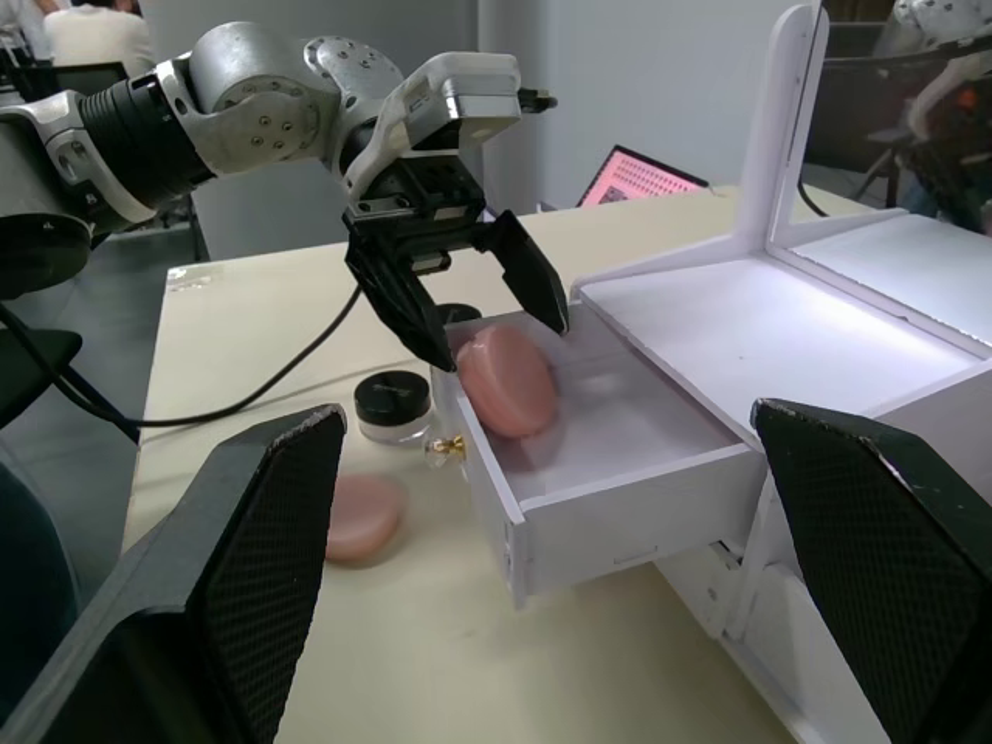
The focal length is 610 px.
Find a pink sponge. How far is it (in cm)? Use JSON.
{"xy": [504, 375], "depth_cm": 28.1}
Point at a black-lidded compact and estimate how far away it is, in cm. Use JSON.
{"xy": [394, 411], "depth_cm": 41.1}
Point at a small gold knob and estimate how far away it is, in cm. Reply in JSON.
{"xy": [439, 450], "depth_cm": 26.3}
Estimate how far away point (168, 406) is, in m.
0.45
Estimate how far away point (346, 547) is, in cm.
32.5
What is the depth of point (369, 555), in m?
0.33
